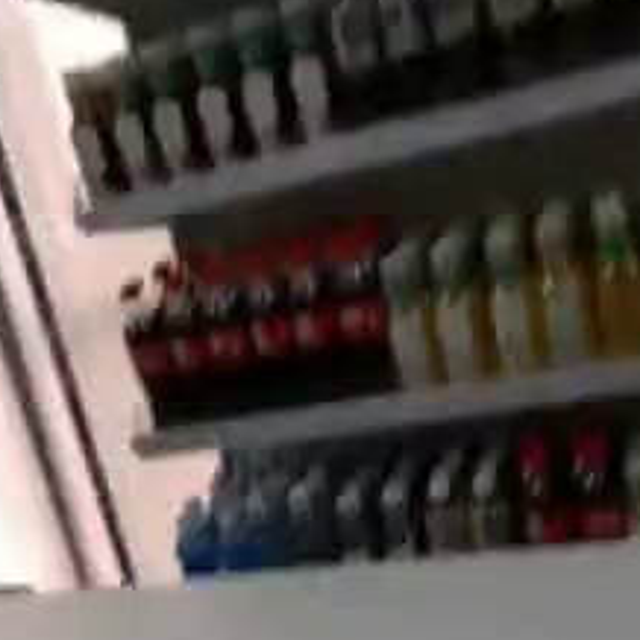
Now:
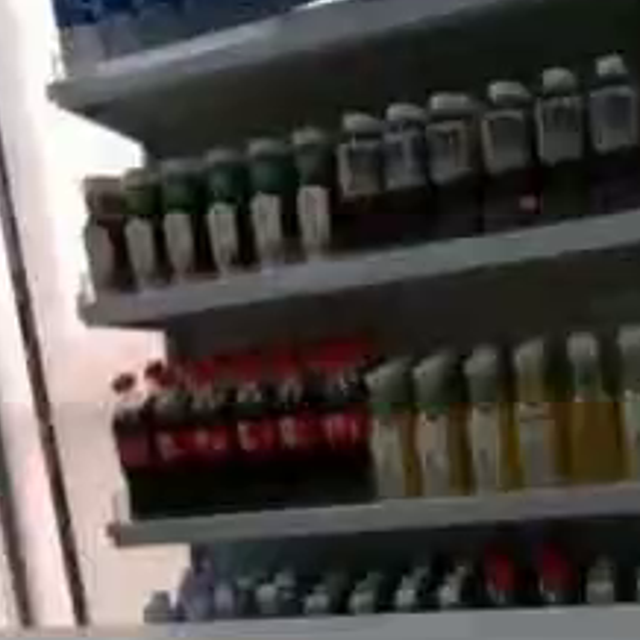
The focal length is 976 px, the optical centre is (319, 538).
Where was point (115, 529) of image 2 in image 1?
[139, 443]
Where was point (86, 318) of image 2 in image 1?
[85, 224]
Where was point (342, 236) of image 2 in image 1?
[342, 111]
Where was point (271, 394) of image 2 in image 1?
[284, 290]
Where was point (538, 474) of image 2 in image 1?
[568, 350]
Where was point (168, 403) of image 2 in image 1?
[178, 309]
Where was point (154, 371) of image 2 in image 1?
[161, 273]
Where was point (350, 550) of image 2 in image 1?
[379, 443]
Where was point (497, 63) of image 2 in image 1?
out of view
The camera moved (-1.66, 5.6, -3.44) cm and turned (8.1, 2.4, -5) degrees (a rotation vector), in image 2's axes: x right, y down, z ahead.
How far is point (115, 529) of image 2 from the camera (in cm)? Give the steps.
In image 1: (139, 443)
Lens distortion: small
Corrected for the turn = (139, 443) rotated by (-8.1, -2.4, 5) degrees = (100, 564)
Parallax in y = 564 - 529 = 35 px
Pixels from centre = 564 - 538 = 26 px
Depth = (focal length × move down - pixels from centre × move ahead) / parallax = (976 × 5.6 - 26 × (-3.44)) / 35 = (5465.6 - (-89.44)) / 35 = 5555.04 / 35 = 158.7 cm
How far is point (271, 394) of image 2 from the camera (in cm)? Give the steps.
In image 1: (284, 290)
Lens distortion: small
Corrected for the turn = (284, 290) rotated by (-8.1, -2.4, 5) degrees = (260, 428)
Parallax in y = 428 - 394 = 34 px
Pixels from centre = 428 - 538 = -110 px
Depth = (focal length × move down - pixels from centre × move ahead) / parallax = (976 × 5.6 - (-110) × (-3.44)) / 34 = (5465.6 - 378.4) / 34 = 5087.2 / 34 = 149.6 cm
